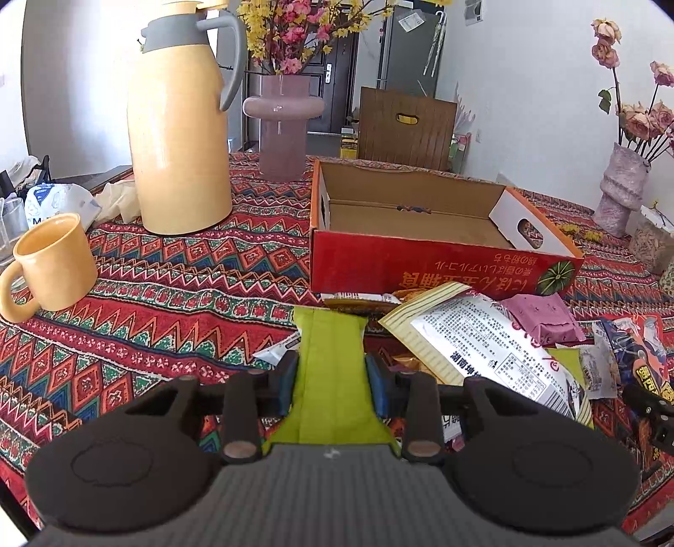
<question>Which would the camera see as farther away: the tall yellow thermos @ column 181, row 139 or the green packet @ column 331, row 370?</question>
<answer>the tall yellow thermos</answer>
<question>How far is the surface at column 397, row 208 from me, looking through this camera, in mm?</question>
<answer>486 mm</answer>
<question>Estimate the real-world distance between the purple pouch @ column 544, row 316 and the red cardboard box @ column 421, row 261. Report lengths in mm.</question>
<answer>147 mm</answer>
